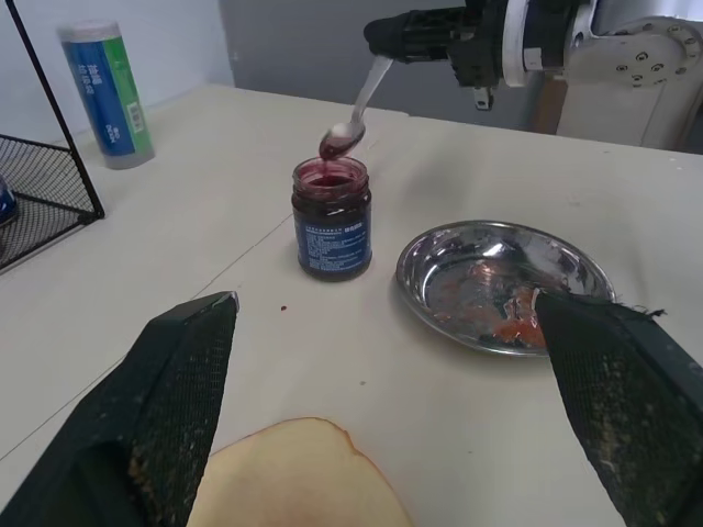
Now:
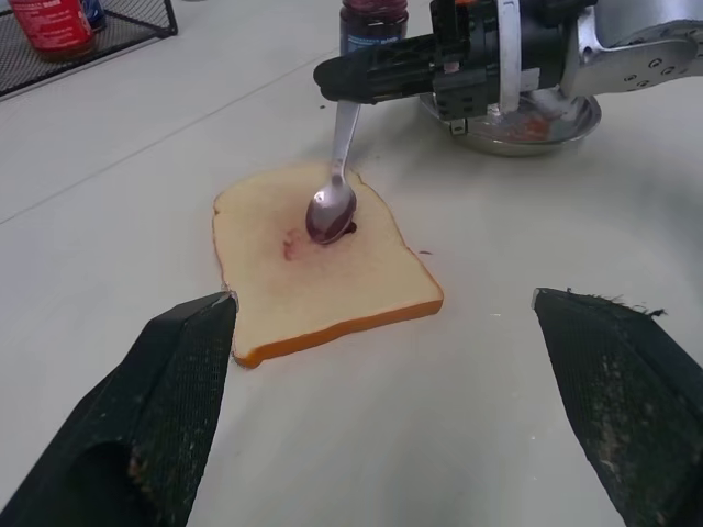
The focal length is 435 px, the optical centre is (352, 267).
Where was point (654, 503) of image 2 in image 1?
on the gripper
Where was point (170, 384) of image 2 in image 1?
on the gripper
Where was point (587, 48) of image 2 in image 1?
moved
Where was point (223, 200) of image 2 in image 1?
hidden
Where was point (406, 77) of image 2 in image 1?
moved
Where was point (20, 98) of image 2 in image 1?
out of view
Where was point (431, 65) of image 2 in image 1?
moved
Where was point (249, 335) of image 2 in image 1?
out of view
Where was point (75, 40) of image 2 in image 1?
out of view
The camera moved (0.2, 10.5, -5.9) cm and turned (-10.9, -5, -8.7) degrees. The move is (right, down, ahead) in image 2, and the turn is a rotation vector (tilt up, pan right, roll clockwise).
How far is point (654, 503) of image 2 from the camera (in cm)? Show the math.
Match in image 1: it moves with the camera, so can't triangulate
Depth by eye: about 6.4 cm
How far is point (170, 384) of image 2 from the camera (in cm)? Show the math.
Match in image 1: it moves with the camera, so can't triangulate
Depth by eye: about 6.6 cm
